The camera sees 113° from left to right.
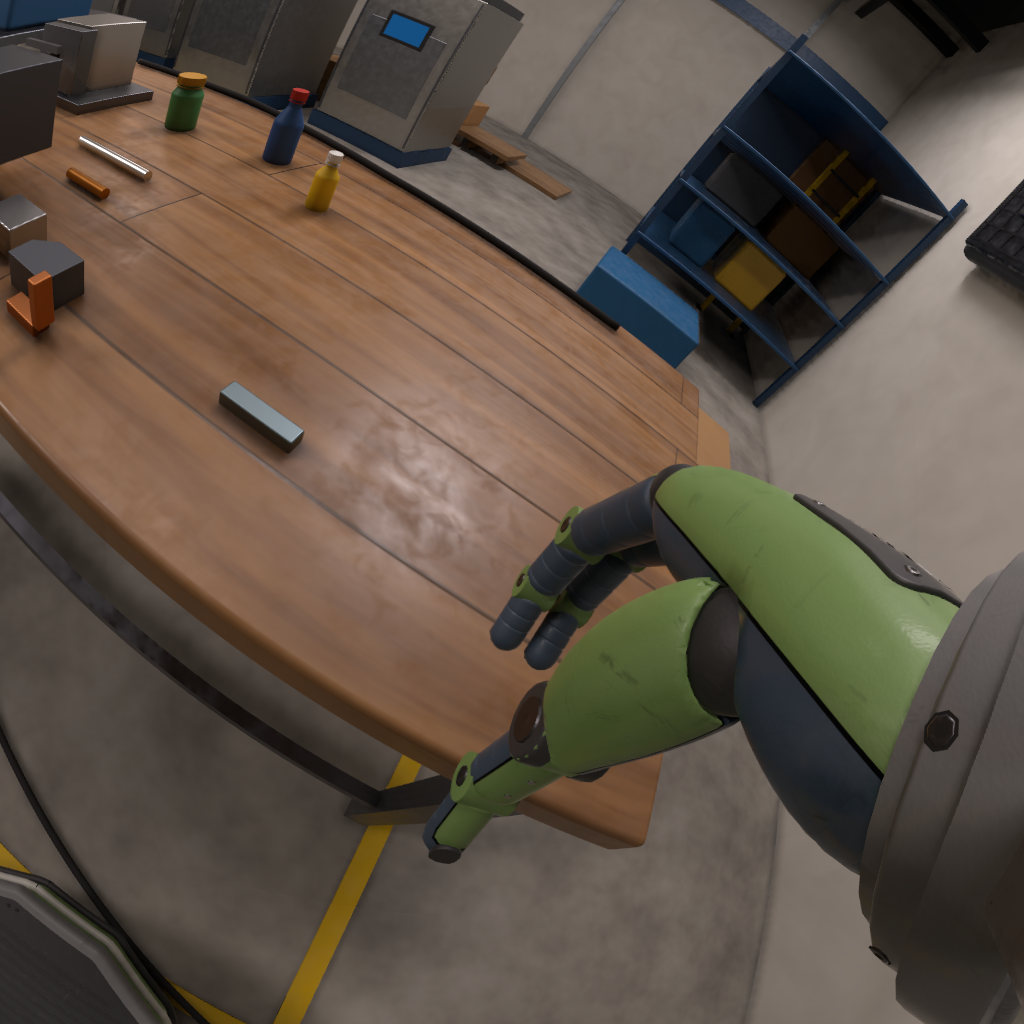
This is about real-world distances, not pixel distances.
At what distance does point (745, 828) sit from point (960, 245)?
356.2cm

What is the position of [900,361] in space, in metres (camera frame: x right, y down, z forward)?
(2.269, -0.879, 2.336)

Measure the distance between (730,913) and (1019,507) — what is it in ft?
5.761

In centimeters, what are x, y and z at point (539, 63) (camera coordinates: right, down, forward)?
(36.7, -599.3, 507.5)

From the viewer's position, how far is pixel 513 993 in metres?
0.842

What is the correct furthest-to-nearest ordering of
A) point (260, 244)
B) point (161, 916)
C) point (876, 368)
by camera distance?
1. point (876, 368)
2. point (161, 916)
3. point (260, 244)

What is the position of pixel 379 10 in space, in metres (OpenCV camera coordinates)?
(-0.886, -3.354, 2.212)

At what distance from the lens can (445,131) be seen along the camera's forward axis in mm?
3183

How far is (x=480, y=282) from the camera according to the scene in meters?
0.710

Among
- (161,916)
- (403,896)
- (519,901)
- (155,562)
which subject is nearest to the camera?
(155,562)

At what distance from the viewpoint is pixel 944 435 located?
5.875 feet

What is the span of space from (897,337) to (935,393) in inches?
28.87

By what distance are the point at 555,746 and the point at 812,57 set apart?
7748 millimetres

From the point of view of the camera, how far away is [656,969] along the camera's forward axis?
1010mm

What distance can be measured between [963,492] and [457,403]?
217.3 centimetres

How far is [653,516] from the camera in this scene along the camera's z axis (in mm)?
116

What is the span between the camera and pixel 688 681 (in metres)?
0.075

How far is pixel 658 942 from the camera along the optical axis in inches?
42.00

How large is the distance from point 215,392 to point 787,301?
537.1 cm

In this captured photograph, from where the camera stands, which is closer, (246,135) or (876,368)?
(246,135)

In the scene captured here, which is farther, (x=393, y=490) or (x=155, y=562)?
(x=393, y=490)

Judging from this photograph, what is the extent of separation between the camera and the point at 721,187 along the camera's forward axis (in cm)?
357.9

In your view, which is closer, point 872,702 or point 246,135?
point 872,702
